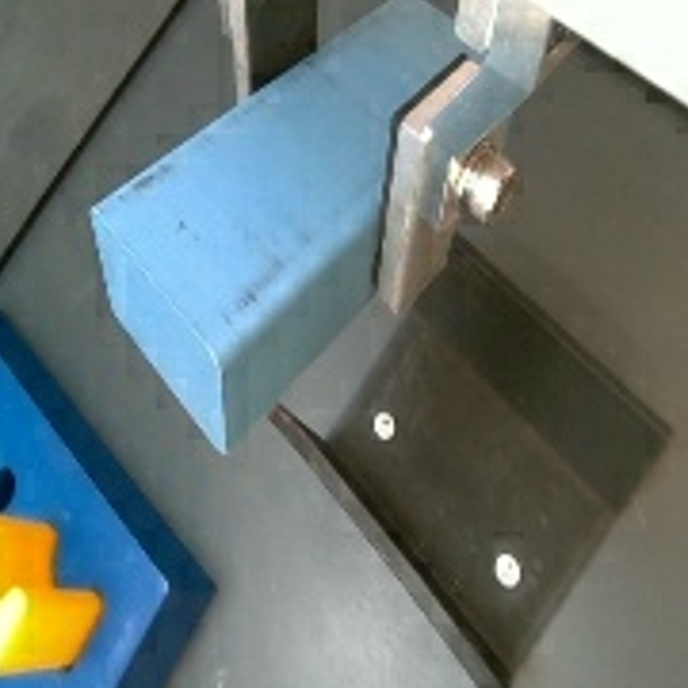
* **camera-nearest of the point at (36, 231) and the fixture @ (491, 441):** The fixture @ (491, 441).
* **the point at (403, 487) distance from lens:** 30 cm.
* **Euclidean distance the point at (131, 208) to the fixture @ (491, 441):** 21 cm.
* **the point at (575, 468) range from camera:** 28 cm.
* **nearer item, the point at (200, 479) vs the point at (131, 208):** The point at (131, 208).
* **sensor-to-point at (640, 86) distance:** 32 cm.
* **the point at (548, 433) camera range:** 29 cm.
